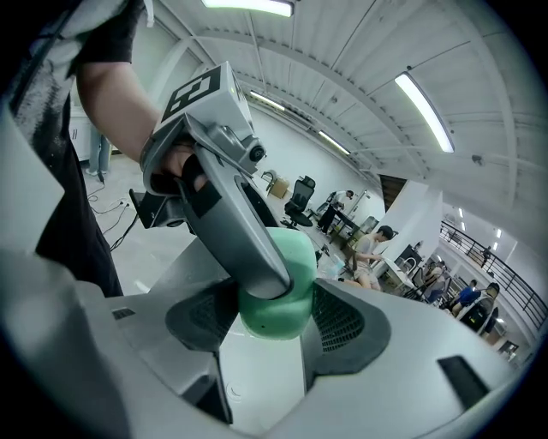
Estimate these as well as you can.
1. closest to cam between the spot at x=393, y=261 and the spot at x=285, y=114?
the spot at x=393, y=261
2. closest to cam between the spot at x=351, y=124 and the spot at x=277, y=162?
the spot at x=351, y=124
3. closest to cam between the spot at x=335, y=99 and the spot at x=291, y=99?
the spot at x=335, y=99
4. Along the viewing direction, how far away is the spot at x=336, y=130? Round it.
3.1 meters
